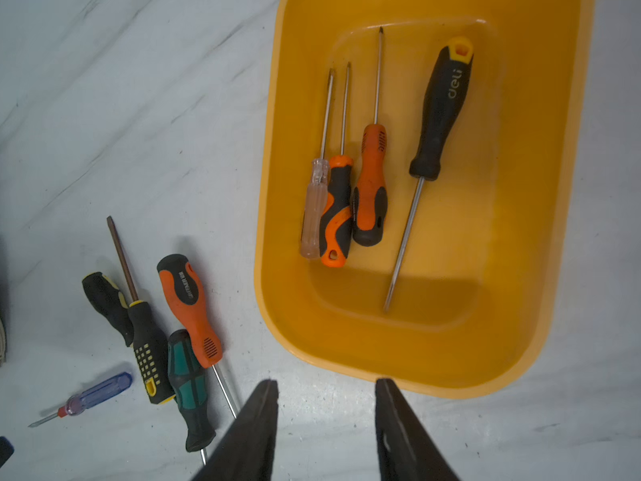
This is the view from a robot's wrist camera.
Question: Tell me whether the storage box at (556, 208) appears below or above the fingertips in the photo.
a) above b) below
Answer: a

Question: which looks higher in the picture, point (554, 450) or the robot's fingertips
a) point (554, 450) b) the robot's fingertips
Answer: b

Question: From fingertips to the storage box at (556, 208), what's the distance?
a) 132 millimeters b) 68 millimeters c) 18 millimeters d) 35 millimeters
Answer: a

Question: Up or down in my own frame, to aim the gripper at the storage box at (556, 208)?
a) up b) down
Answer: a

